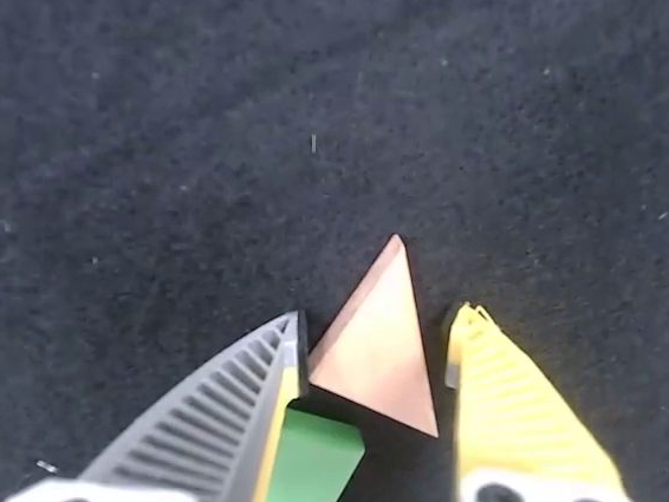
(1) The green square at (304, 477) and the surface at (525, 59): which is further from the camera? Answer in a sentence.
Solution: From the camera's viewpoint, the farther of the green square at (304, 477) and the surface at (525, 59) is the green square at (304, 477).
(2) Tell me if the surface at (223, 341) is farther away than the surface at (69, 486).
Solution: Yes
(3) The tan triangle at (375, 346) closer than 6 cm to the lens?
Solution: No
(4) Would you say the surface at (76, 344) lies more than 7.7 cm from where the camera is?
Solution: Yes
